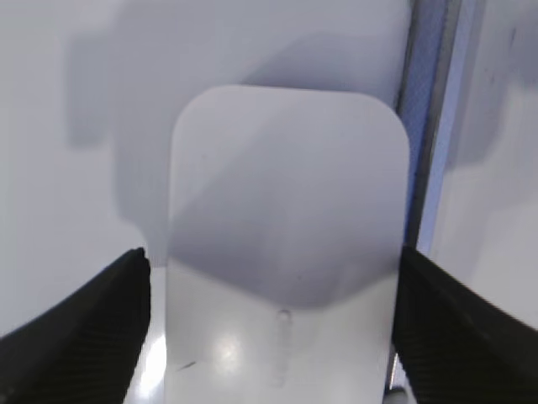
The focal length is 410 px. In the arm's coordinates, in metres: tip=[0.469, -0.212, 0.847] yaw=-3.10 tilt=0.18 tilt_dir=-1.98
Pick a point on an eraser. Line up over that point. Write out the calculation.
Eraser: at (286, 244)
Going straight down, the gripper lands at: (267, 273)
Gap right in the image ≈ 0.005 m
Gap up in the image ≈ 0.013 m
Image right, in the arm's axes = (cos(yaw), sin(yaw)) = (cos(-3.10), sin(-3.10)) = (-0.999, -0.042)
Image up, in the arm's axes = (-sin(yaw), cos(yaw)) = (0.042, -0.999)
Move = gap right × image right + gap up × image up = 0.005 × (-0.999, -0.042) + 0.013 × (0.042, -0.999) = (-0.004, -0.013) m
New position = tip + move = (0.469, -0.212) + (-0.004, -0.013) = (0.465, -0.225) m
Distance to move = √((-0.004)² + (-0.013)²) = 0.014 m
Lined up before moving (within 0.02 m)? 0.014 < 0.02, so yes
